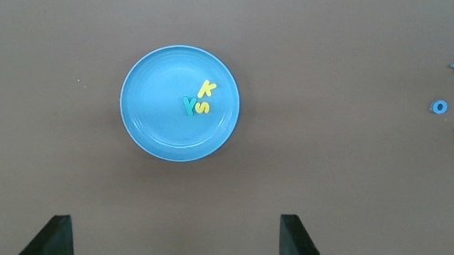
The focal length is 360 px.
Along where the gripper points, the separation between its tips and the blue plate located at column 179, row 102 is 17.7 inches.
